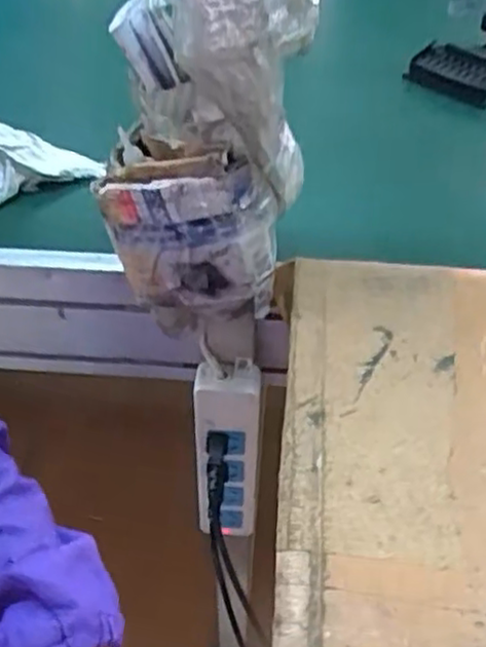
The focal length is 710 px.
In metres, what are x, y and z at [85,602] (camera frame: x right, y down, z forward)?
(-0.064, 0.113, 0.274)

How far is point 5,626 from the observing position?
267 mm

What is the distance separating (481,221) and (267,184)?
29.5 cm

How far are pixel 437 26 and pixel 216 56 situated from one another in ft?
1.80

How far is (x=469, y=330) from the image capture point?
51.9cm

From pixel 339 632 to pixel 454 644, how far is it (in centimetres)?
5.8

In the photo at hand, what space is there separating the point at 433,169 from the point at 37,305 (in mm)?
439

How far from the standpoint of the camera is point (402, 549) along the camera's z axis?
0.39 m

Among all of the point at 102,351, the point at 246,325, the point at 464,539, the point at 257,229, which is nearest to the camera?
the point at 464,539

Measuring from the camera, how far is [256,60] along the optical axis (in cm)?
45.3

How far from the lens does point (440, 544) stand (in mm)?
391

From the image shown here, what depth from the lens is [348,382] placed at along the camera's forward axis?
48.3 cm

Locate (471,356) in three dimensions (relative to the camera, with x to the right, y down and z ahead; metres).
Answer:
(0.157, 0.025, 0.500)

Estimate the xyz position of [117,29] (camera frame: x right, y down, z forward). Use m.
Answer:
(-0.083, -0.189, 0.513)

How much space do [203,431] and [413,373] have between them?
216 millimetres

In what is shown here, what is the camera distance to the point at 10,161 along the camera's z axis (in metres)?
0.69

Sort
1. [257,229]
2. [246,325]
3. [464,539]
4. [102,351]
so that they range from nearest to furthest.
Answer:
[464,539] → [257,229] → [246,325] → [102,351]

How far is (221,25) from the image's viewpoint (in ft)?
1.45

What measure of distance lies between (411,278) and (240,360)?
154 millimetres

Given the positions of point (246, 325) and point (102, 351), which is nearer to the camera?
point (246, 325)

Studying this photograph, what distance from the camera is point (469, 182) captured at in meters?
0.76

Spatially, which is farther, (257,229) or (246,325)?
(246,325)

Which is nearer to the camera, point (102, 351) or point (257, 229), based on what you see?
point (257, 229)
